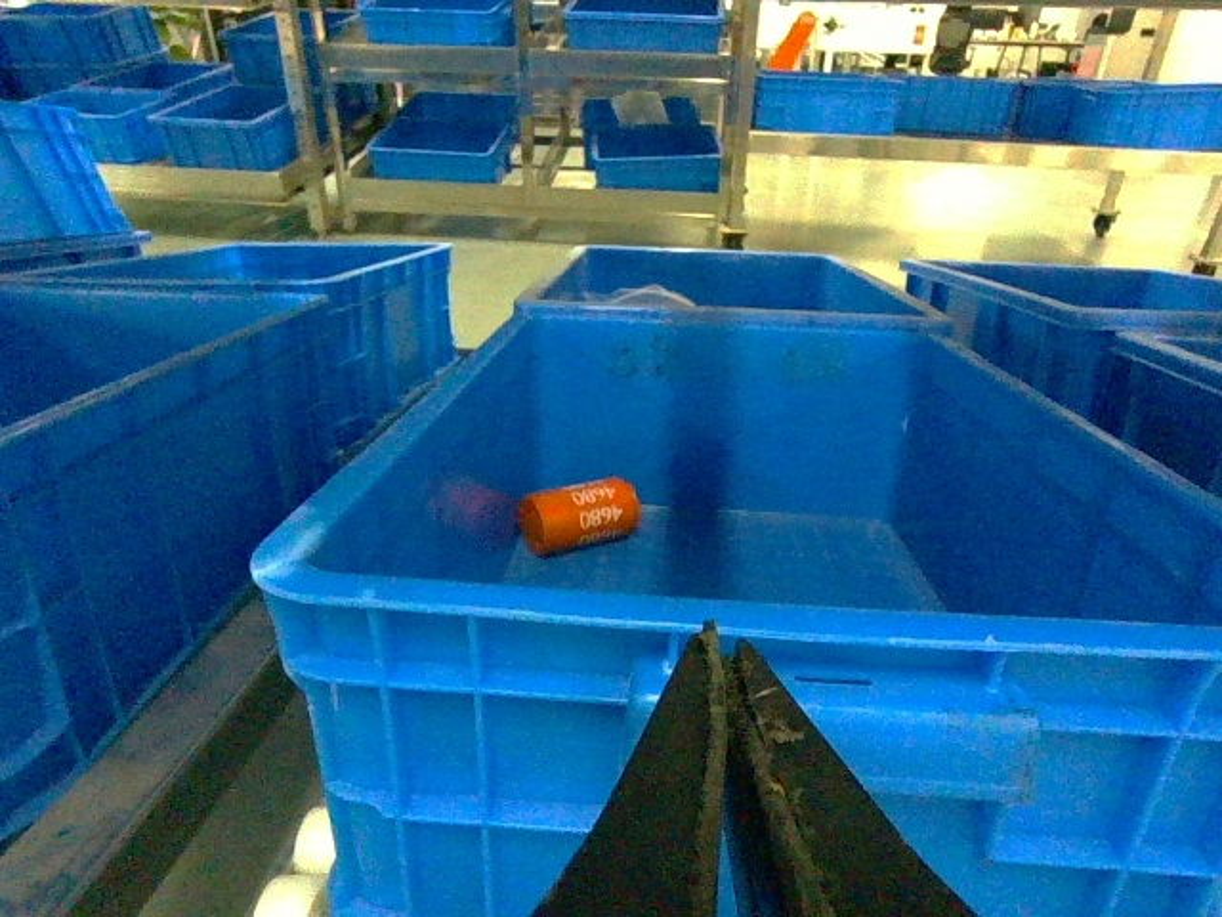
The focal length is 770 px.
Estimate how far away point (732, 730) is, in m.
0.081
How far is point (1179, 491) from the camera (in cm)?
28.8
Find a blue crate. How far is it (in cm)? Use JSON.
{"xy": [999, 667], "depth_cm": 19.1}
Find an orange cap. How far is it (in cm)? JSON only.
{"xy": [596, 511], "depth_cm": 55.7}
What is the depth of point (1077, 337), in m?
0.622
